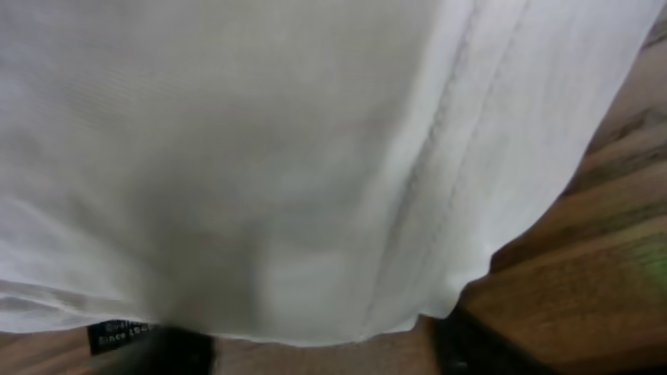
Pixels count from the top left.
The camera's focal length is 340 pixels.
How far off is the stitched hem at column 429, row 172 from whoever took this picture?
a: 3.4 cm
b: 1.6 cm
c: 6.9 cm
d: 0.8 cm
c

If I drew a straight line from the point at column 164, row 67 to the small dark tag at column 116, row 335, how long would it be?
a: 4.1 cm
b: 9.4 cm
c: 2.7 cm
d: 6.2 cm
b

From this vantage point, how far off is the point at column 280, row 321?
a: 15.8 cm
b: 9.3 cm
b

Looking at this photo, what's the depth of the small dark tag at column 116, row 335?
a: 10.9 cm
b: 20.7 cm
a

